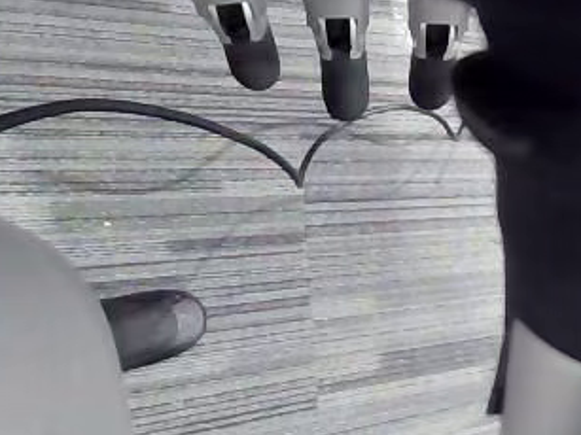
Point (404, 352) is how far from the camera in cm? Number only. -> 69.9
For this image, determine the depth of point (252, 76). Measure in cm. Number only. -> 18.6
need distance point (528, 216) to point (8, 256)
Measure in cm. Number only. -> 19.1
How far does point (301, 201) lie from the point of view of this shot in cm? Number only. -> 68.3
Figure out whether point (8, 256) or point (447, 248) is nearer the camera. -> point (8, 256)
